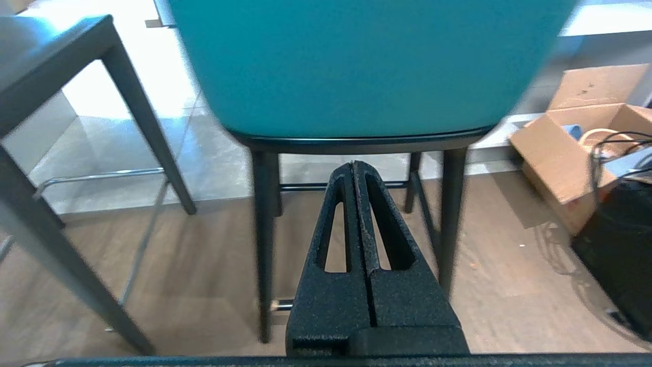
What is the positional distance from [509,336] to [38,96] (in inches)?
37.62

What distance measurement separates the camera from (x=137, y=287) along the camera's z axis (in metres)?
0.818

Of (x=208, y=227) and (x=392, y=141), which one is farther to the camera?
(x=208, y=227)

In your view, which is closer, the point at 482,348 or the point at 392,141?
the point at 392,141

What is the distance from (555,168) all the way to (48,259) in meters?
1.087

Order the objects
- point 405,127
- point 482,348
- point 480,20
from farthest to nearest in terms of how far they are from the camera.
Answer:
point 482,348, point 405,127, point 480,20

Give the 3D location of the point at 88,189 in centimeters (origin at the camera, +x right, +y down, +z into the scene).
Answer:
(-78.6, 1.6, 106.0)

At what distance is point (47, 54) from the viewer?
1.500 ft

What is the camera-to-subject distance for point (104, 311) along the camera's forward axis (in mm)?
551

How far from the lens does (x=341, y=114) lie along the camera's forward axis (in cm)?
32.1

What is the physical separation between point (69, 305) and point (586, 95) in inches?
58.68

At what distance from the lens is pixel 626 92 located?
95.3cm

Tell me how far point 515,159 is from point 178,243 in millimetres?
1121

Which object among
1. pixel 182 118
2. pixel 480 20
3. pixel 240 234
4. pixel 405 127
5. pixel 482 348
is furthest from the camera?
pixel 182 118

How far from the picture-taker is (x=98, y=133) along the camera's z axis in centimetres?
129.2

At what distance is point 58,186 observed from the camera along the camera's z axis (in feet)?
3.530

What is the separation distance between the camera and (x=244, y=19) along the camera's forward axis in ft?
0.833

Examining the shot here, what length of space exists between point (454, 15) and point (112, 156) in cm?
129.2

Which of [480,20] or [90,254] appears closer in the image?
[480,20]

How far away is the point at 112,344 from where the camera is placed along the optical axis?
0.717 meters

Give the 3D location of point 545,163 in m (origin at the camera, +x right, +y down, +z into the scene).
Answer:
(0.592, -0.058, 0.898)

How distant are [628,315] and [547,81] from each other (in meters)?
0.888

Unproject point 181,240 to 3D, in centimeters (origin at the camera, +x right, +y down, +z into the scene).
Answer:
(-41.7, 15.7, 91.8)
